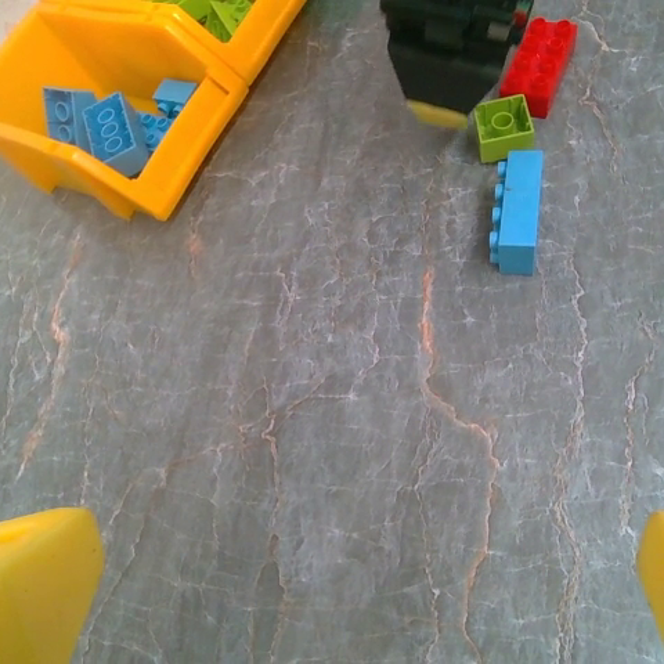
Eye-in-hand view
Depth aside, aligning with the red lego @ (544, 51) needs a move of 113 mm right and 84 mm up.
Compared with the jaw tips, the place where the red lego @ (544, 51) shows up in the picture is higher.
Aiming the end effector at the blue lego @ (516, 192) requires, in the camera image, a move up.
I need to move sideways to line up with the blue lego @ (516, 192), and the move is 80 mm right.
